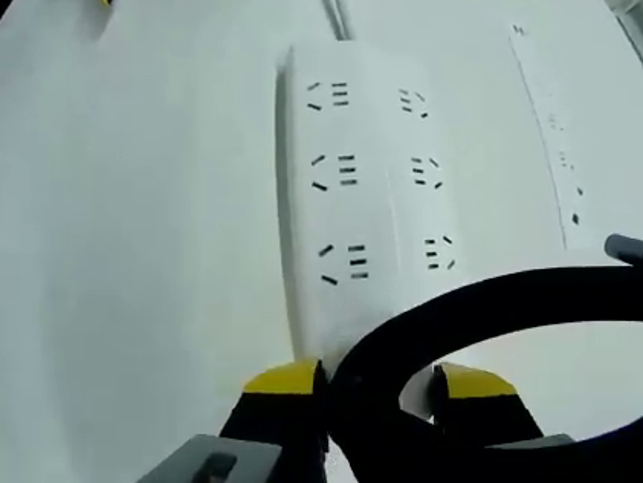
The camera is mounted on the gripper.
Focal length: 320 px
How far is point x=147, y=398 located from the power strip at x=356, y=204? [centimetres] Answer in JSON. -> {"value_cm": 15.8}
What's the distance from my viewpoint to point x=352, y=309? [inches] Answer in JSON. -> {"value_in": 6.0}
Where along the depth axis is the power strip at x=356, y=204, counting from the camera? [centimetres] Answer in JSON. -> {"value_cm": 16.1}
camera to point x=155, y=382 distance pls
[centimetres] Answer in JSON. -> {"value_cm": 14.8}
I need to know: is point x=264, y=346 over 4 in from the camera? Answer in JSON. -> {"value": true}
